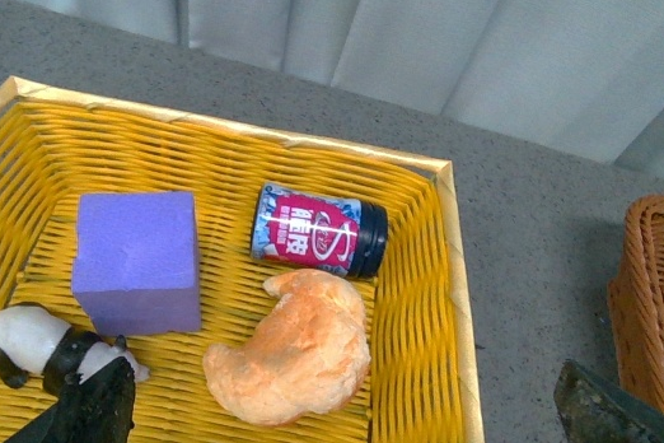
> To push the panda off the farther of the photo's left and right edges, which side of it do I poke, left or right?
Left
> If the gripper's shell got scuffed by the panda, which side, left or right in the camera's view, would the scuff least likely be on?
Right
